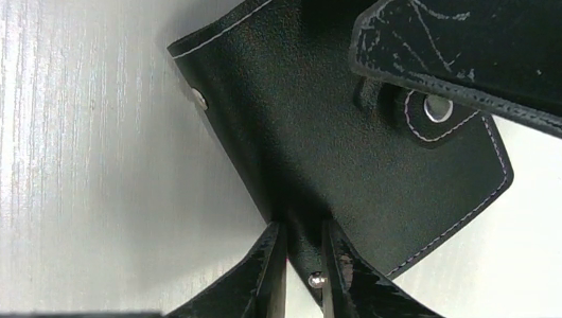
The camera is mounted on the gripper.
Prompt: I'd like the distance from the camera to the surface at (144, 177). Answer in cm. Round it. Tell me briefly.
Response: I'd estimate 13 cm.

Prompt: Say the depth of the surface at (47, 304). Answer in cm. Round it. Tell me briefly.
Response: Approximately 13 cm.

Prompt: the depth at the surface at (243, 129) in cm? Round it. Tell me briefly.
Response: Roughly 13 cm from the viewpoint.

